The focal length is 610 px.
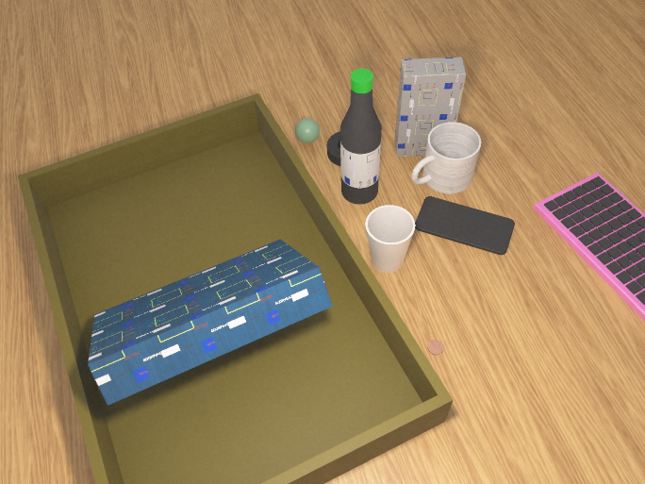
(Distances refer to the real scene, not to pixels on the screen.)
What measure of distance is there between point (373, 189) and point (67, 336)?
1.607 feet

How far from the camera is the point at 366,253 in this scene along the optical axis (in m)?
0.92

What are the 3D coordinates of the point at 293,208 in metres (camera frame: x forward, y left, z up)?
(0.970, 0.046, 0.054)

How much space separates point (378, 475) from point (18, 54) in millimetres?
1075

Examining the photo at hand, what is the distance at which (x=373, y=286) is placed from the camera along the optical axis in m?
0.80

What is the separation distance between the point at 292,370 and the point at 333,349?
0.06 meters

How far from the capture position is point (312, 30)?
124.2 centimetres

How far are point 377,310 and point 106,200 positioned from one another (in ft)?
1.62

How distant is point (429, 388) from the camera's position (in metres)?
0.73

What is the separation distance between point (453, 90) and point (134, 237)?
53.9 centimetres

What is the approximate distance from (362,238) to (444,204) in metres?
0.14

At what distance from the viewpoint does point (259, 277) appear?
29.29 inches

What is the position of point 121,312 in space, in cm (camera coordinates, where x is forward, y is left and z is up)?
(79.1, 26.2, -9.2)

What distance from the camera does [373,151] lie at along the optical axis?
2.900 feet

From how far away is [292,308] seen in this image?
2.335 ft

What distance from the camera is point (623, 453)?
2.402 feet

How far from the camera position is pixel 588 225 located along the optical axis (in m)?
0.91

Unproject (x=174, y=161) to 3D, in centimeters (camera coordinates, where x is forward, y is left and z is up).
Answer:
(103.8, 25.2, 13.7)
